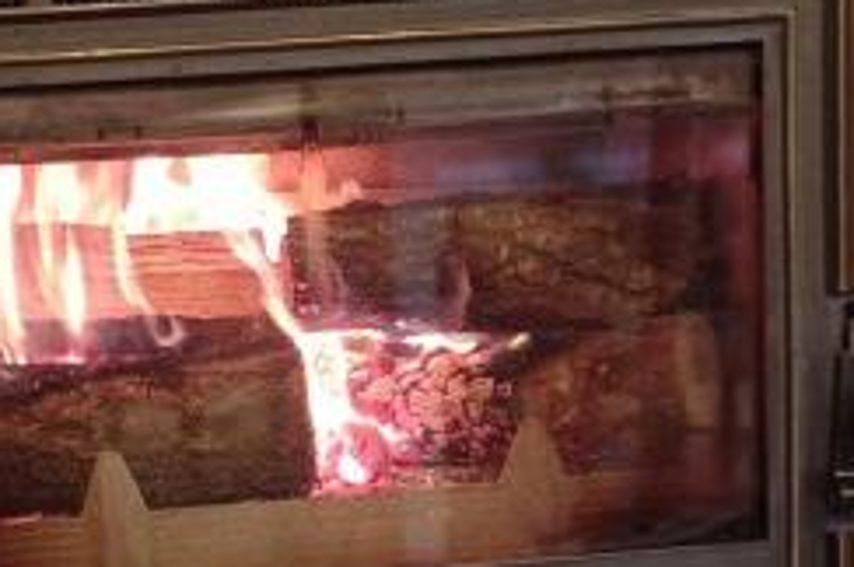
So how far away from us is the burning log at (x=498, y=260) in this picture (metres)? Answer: Roughly 1.340 m.
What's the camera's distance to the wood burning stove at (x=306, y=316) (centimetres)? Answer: Roughly 134.2 cm.
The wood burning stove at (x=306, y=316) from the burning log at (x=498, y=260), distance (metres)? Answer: Roughly 0.128 m.
